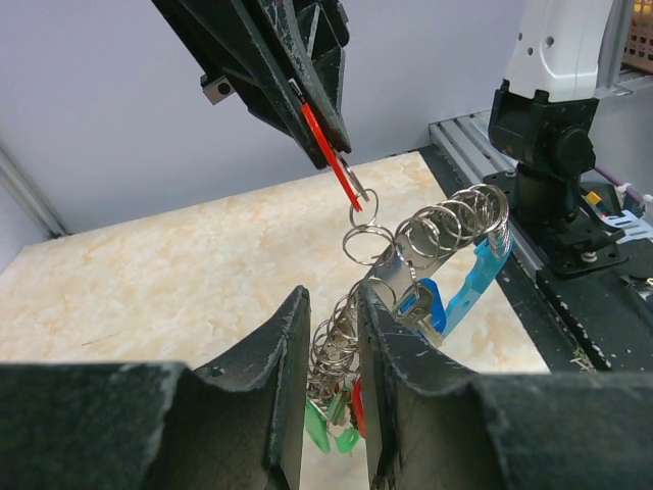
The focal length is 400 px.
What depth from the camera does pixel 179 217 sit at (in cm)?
65.4

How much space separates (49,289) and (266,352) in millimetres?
630

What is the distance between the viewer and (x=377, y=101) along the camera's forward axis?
0.671 metres

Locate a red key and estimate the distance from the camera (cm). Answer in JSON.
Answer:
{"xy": [329, 153], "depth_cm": 13.6}

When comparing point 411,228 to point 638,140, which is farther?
point 638,140

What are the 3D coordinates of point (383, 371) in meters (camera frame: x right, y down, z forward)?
(0.010, 0.025, 0.078)

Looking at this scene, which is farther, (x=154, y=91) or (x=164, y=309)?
(x=154, y=91)

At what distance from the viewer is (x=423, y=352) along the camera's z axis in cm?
9.0

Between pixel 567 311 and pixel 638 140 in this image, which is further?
pixel 638 140

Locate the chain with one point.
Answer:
[441,227]

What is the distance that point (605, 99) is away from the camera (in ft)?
2.077

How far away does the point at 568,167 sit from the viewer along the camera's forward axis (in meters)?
0.365

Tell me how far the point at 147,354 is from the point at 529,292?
406mm

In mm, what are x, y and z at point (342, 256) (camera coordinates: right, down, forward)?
(13, 13, 484)

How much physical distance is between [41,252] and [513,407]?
2.672 ft

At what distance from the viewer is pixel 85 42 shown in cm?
58.4

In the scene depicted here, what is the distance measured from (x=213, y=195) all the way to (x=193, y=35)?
595mm

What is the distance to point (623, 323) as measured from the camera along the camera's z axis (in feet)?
1.083

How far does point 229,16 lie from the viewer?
0.136m
